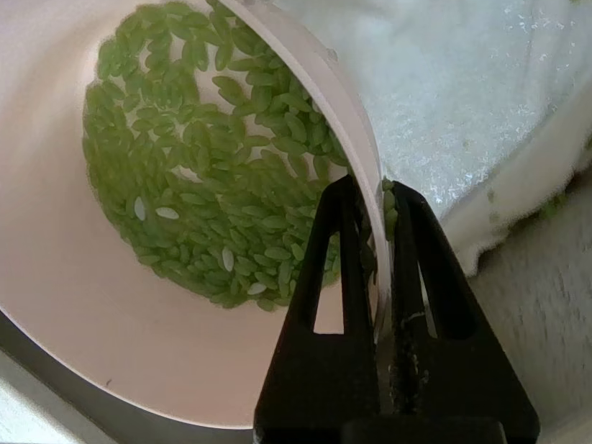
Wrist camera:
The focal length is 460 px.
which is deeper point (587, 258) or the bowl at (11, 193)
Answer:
point (587, 258)
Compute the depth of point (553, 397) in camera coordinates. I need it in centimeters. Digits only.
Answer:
21.5
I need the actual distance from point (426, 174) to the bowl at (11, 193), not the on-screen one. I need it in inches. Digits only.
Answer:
10.5
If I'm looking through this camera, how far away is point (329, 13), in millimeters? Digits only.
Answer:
321
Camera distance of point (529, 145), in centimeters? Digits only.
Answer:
32.1
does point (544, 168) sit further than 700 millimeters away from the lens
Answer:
nope
